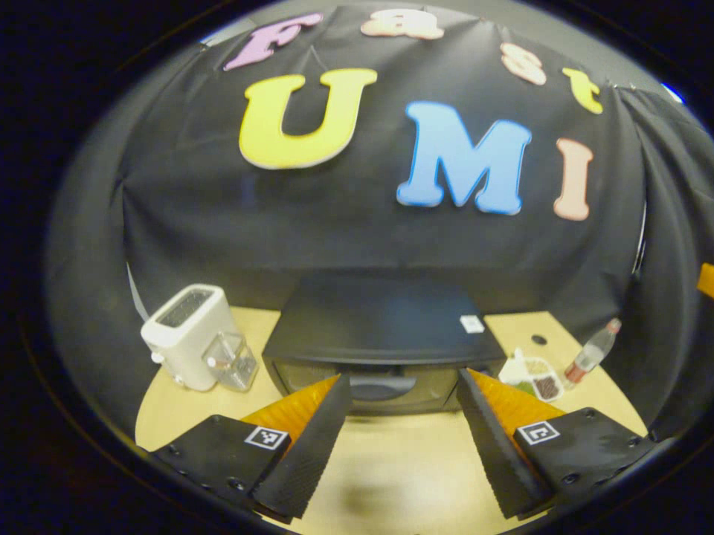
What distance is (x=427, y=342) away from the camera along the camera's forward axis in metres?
0.30

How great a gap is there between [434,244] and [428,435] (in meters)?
0.50

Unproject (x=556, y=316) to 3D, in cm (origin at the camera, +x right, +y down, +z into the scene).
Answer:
(76.9, 22.1, 66.8)

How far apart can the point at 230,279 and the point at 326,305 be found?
1.467ft

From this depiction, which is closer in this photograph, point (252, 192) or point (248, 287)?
point (252, 192)

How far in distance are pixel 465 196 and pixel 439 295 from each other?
12.82 inches

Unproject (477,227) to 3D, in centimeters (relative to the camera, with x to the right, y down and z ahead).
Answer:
(31.8, -12.7, 57.0)

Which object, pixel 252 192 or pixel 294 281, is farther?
pixel 294 281

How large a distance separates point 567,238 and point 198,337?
1.06 metres

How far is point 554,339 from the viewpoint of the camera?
0.48m

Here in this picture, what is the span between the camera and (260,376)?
17.19 inches

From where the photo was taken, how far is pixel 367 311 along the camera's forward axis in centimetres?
37.0

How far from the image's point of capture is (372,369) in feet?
0.89

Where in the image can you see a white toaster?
[190, 334]

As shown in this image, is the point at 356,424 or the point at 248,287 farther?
the point at 248,287

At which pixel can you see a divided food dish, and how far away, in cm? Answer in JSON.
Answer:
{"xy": [537, 377], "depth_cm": 35.9}

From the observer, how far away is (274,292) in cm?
68.7

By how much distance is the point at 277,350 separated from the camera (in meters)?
0.29

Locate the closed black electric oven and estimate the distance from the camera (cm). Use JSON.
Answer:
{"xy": [381, 342], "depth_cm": 30.2}

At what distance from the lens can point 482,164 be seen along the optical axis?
506 millimetres
